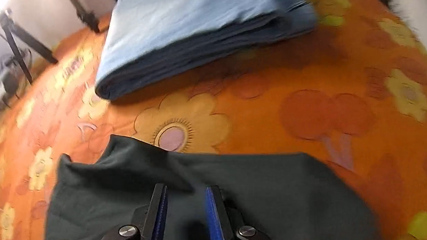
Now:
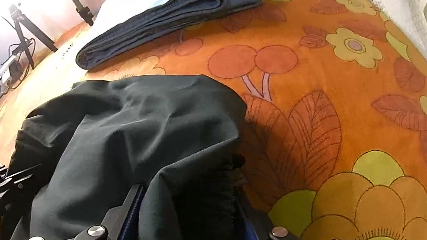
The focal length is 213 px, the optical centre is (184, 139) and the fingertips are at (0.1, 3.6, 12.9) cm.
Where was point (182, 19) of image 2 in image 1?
[237, 46]
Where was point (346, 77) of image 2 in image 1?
[409, 140]
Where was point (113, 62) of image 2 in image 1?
[147, 96]
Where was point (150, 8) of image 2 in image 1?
[197, 31]
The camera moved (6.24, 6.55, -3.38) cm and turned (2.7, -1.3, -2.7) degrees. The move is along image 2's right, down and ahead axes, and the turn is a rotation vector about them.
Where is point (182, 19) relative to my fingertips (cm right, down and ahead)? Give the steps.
Same point in image 1: (237, 46)
Lens distortion: too large to triangulate
Depth by eye ≈ 23.1 cm
Right of the camera ≈ -0.2 cm
Down from the camera ≈ -14.8 cm
From the fingertips = (right, down, depth) − fingertips = (-0.2, -14.8, 23.1) − (0.1, 3.6, 12.9) = (-0.3, -18.4, 10.2) cm
Between the fingers? no
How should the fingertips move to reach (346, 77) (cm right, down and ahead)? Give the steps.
Same point in image 1: (409, 140)
Lens distortion: too large to triangulate
Depth by eye ≈ 13.8 cm
Right of the camera ≈ 13.9 cm
Down from the camera ≈ -5.4 cm
From the fingertips = (right, down, depth) − fingertips = (13.9, -5.4, 13.8) − (0.1, 3.6, 12.9) = (13.8, -9.0, 0.9) cm
Between the fingers? no
